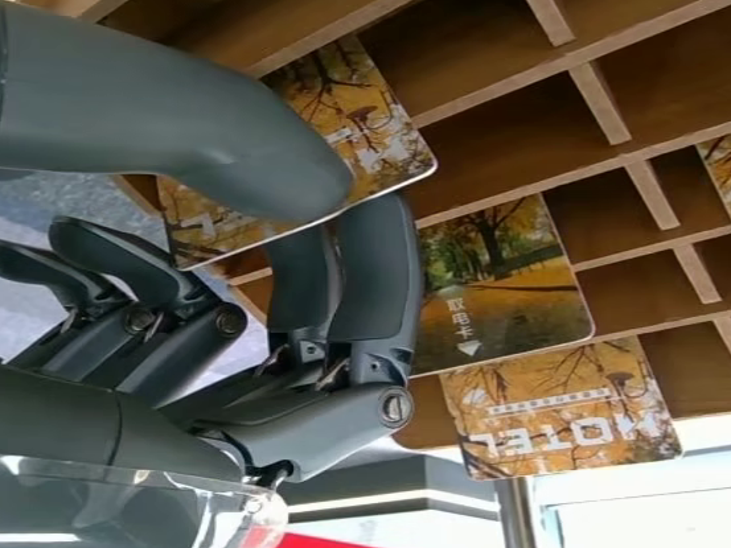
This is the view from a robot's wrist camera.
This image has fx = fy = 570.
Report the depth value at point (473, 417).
7 inches.
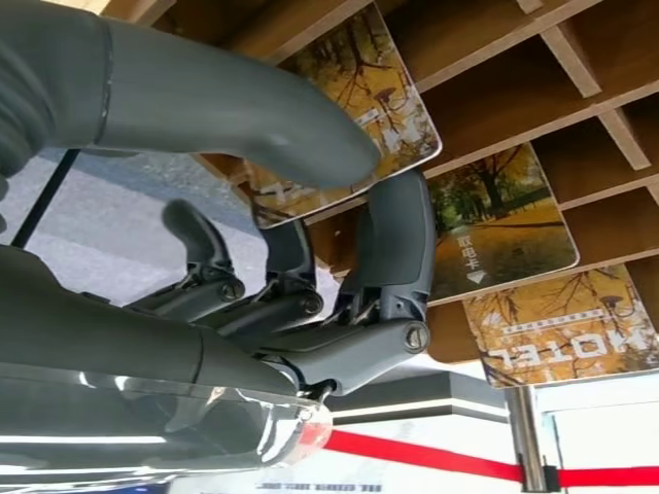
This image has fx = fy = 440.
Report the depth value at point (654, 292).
6 inches.
